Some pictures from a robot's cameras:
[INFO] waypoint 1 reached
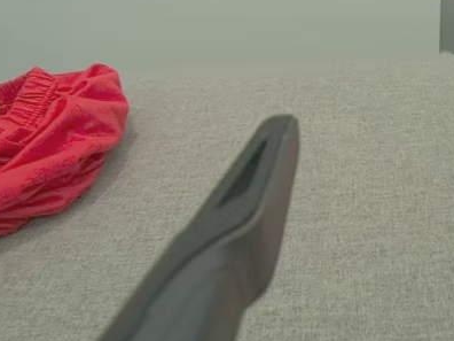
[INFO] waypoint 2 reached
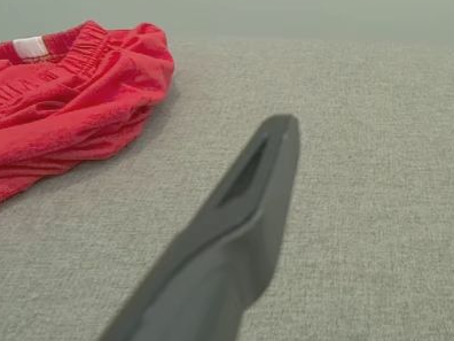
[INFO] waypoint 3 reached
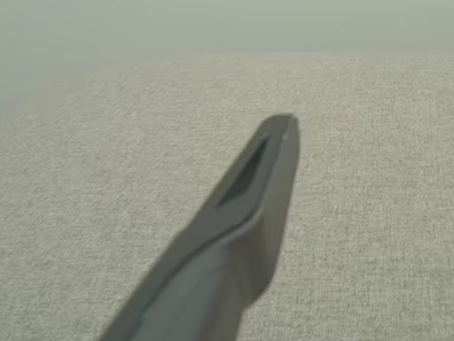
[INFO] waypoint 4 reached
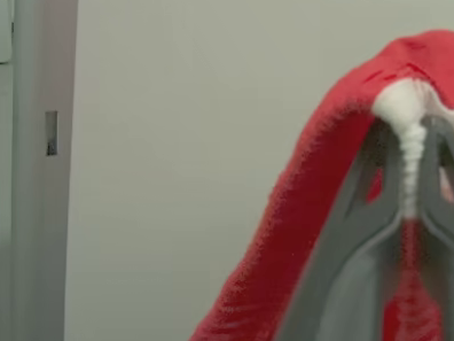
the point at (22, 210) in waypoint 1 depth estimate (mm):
340
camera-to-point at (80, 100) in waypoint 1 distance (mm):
367
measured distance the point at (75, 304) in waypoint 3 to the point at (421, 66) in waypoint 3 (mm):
309
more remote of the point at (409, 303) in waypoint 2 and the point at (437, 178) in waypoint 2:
point at (437, 178) in waypoint 2
